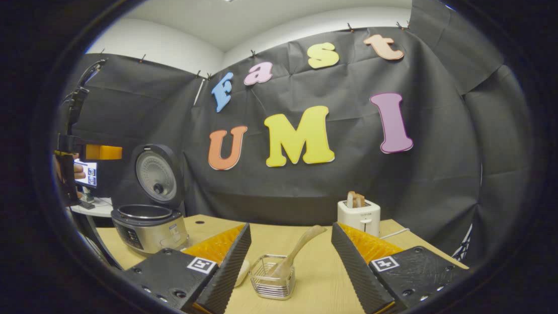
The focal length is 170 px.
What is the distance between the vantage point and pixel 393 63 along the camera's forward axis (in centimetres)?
57.0

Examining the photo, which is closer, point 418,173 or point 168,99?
point 418,173

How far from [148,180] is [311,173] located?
0.679 m

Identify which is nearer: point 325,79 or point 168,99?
point 325,79

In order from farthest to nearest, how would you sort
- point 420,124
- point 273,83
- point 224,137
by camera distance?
1. point 224,137
2. point 273,83
3. point 420,124

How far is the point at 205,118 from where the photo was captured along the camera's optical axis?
1270mm

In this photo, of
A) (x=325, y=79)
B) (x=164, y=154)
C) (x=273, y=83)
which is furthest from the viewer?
(x=273, y=83)

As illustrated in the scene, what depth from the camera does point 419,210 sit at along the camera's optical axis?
1.632 feet

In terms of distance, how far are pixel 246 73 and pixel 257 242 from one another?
128.9 centimetres

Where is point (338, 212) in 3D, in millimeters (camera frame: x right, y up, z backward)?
(232, -240, -580)

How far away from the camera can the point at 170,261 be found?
5.7cm

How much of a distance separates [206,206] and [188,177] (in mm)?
313

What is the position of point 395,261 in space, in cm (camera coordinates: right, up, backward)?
(6.2, -6.3, -5.4)

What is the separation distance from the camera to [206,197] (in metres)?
1.058

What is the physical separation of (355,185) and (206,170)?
3.098 ft

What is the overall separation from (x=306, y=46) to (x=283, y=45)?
0.755 feet

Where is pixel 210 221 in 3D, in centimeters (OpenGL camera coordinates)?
(-44.0, -44.8, -90.3)

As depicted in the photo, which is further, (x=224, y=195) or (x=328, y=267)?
(x=224, y=195)

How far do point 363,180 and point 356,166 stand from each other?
75 millimetres

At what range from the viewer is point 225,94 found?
1206 millimetres

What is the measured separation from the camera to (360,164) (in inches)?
24.78

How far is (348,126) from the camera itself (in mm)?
670

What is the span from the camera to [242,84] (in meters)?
1.130
